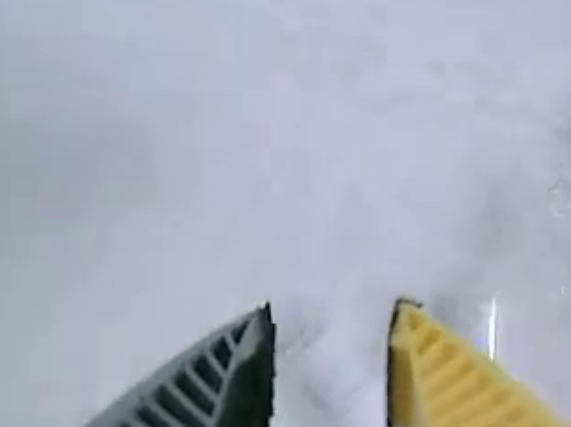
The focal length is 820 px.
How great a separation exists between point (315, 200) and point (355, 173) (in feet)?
0.055

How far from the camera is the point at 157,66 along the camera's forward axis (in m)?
0.297

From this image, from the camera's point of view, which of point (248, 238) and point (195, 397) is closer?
point (195, 397)

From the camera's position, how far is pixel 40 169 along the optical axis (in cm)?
28.9

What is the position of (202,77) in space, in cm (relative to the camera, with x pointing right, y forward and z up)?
(-3.0, 29.4, 4.9)

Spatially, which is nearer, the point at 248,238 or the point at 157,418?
the point at 157,418

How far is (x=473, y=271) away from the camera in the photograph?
10.60 inches

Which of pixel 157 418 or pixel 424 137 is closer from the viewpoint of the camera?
pixel 157 418

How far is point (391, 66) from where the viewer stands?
0.290 meters

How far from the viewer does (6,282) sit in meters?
0.280

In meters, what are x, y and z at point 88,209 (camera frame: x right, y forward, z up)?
(-0.067, 0.284, 0.001)

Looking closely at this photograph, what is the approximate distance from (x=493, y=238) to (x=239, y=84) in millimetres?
104

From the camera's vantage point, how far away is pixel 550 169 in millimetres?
276

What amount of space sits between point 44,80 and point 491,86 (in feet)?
0.524

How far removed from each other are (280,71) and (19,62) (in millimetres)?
95

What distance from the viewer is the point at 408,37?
0.962 ft

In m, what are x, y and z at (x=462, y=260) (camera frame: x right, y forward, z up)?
(0.059, 0.270, -0.016)

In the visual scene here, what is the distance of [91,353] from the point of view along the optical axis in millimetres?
272

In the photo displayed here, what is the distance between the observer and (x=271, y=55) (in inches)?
11.61

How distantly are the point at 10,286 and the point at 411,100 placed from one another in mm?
150
